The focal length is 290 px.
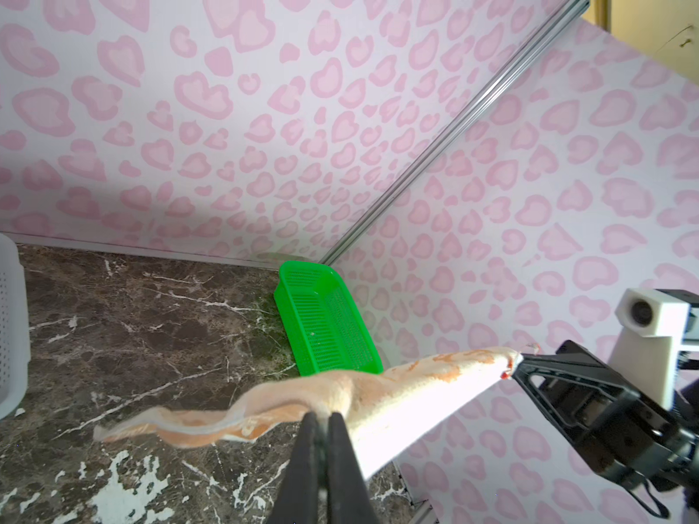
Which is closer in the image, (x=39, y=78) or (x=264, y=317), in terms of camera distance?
(x=39, y=78)

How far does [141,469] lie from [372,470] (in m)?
0.519

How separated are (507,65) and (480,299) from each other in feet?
1.838

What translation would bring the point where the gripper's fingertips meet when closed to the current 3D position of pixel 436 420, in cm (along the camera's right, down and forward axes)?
(5.3, 2.3, 5.8)

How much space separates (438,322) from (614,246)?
15.68 inches

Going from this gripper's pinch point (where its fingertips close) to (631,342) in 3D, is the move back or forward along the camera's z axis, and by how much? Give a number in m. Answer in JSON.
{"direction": "forward", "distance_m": 0.187}

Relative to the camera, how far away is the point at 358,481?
2.61 inches

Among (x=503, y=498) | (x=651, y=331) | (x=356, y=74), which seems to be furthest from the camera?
(x=503, y=498)

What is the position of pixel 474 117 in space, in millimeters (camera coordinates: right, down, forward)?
(331, -365, 833)

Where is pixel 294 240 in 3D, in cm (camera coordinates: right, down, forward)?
(-18.1, -6.3, 92.9)

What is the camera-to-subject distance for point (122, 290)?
1.831ft

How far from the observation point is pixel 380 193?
95.8 centimetres

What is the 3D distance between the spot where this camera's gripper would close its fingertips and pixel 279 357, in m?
0.693

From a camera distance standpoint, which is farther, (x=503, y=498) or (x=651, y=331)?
(x=503, y=498)

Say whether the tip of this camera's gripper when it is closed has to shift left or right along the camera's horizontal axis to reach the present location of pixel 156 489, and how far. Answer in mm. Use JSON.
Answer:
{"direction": "left", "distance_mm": 292}

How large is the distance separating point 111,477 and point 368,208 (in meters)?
0.852

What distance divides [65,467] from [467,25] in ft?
3.349

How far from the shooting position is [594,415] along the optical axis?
0.881 feet

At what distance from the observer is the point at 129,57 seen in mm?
404

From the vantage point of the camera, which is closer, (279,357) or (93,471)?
(93,471)

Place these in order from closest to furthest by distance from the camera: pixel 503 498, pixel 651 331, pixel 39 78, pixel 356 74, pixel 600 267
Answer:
pixel 651 331 → pixel 39 78 → pixel 356 74 → pixel 600 267 → pixel 503 498

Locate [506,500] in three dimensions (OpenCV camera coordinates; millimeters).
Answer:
(360, 519, 727)

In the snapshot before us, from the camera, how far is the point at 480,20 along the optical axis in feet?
2.161

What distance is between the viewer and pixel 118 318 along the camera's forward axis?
524mm

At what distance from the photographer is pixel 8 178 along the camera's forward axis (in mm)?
428

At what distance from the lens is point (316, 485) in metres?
0.066

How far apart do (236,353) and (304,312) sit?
10.44 inches
